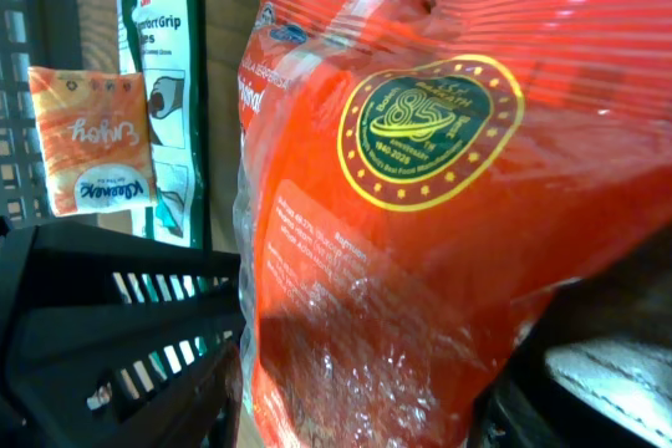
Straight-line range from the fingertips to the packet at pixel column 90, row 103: 195mm.
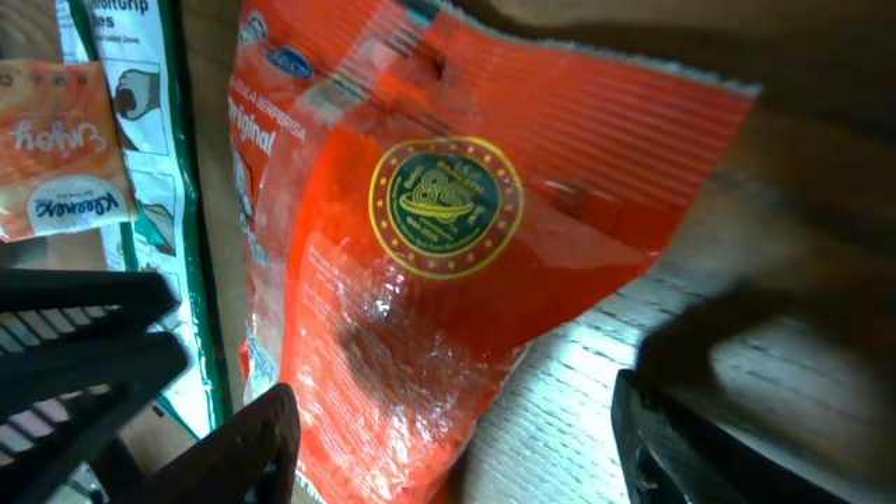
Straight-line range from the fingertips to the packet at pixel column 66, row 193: 206mm.
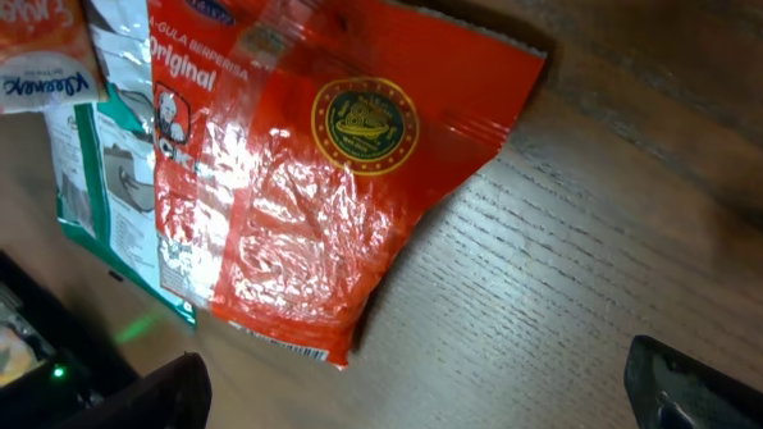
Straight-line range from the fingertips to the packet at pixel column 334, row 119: 69mm.
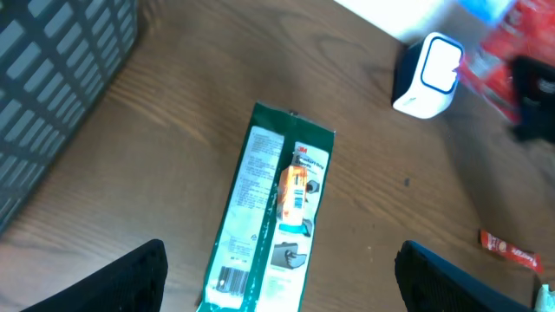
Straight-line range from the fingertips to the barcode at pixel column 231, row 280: 294mm.
